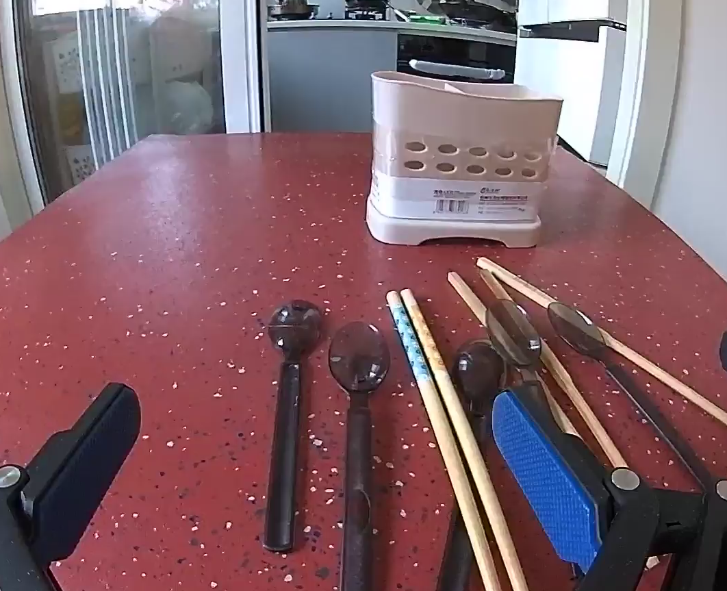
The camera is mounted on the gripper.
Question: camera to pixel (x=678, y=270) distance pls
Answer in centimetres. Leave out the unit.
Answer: 33.5

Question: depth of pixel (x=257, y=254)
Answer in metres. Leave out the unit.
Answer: 0.323

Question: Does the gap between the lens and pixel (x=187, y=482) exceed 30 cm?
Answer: No.

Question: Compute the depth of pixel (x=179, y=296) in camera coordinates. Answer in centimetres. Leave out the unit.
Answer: 27.1

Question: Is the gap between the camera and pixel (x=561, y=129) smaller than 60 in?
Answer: Yes.

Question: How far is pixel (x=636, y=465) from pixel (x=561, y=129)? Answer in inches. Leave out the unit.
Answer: 35.4

